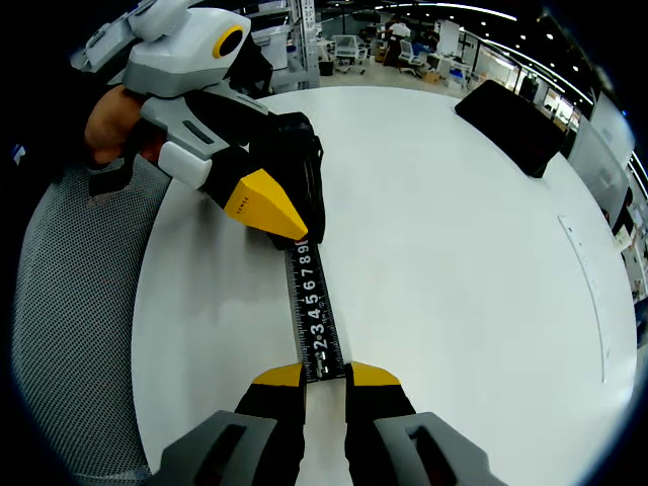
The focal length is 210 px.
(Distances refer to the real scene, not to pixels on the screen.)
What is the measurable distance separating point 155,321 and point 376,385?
19.4cm

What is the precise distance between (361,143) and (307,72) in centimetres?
112.9

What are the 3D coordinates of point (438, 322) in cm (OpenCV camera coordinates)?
(8.2, 4.8, 13.7)

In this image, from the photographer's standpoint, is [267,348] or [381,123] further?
[381,123]

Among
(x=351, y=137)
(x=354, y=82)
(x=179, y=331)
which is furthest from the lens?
(x=354, y=82)

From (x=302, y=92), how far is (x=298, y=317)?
51.6 cm

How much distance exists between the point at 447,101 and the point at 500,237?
442 mm

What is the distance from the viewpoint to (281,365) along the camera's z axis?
0.13m

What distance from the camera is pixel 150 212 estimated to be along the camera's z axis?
21.8cm

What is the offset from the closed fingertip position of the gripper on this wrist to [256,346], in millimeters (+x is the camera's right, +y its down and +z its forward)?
(-54, 2, 12)

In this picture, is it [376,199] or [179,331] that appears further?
[376,199]

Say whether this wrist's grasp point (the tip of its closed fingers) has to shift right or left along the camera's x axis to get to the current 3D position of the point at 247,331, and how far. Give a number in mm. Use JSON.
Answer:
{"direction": "left", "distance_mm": 62}

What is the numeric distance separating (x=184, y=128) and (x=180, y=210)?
15.8 cm

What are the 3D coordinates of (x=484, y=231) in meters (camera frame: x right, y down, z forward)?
(0.159, -0.025, 0.172)

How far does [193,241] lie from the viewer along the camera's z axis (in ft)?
0.62

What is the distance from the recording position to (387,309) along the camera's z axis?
0.479 ft

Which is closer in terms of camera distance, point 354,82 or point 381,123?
point 381,123

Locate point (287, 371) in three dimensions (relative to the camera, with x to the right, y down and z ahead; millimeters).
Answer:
(-19, 54, 90)

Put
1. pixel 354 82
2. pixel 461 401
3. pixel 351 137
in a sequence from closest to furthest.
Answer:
pixel 461 401
pixel 351 137
pixel 354 82

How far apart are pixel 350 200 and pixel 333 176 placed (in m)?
0.04

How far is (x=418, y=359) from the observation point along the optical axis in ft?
0.41

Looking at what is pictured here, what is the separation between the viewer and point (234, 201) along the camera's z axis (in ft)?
0.37

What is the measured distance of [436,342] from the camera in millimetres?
130

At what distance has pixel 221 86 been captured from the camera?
0.453ft

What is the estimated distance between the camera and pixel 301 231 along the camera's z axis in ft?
0.43

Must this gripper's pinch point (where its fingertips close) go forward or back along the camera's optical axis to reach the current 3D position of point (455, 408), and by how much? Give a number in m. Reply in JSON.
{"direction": "back", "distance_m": 0.022}

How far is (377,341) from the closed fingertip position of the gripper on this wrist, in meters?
0.03
